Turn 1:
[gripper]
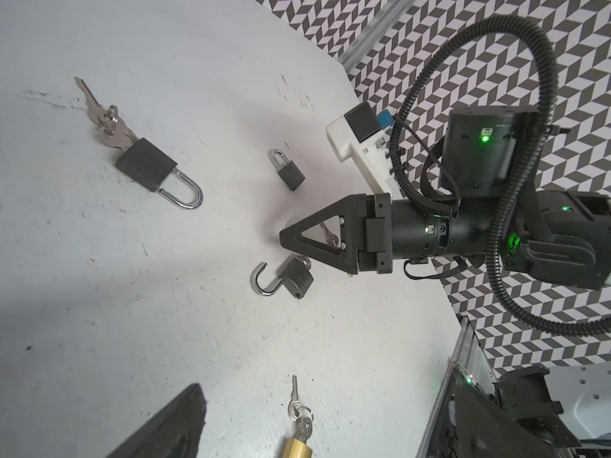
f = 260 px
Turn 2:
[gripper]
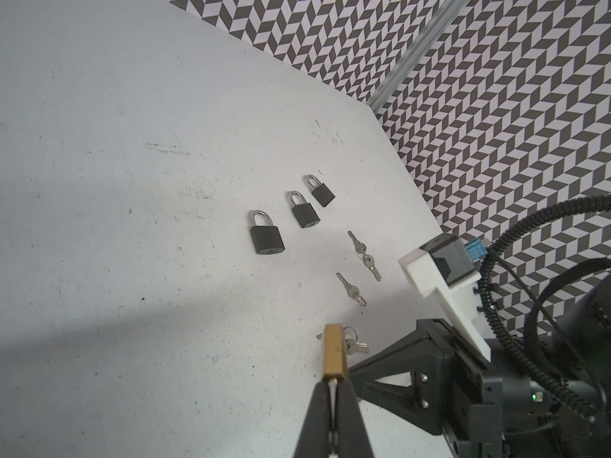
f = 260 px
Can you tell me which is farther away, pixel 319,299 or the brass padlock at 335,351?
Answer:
Pixel 319,299, I'd say.
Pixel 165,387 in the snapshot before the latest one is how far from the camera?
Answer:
Looks like 16.2 centimeters.
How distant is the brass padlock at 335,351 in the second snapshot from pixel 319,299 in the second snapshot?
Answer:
About 19.6 centimeters, straight-line.
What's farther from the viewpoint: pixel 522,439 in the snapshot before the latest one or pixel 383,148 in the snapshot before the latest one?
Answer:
Pixel 383,148 in the snapshot before the latest one is the more distant one.
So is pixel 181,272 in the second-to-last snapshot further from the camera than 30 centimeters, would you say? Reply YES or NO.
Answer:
NO
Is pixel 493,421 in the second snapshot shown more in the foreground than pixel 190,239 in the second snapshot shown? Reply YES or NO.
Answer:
YES
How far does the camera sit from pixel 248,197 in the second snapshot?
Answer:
Maybe 31.7 centimeters.
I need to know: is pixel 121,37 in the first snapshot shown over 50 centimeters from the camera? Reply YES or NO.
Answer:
NO
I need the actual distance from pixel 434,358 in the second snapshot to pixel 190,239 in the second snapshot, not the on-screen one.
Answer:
Looks like 22.4 centimeters.
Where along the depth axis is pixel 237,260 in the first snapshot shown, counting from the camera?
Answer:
23.8 centimeters, roughly.
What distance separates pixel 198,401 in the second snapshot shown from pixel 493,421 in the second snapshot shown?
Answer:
That's roughly 19.8 centimeters.
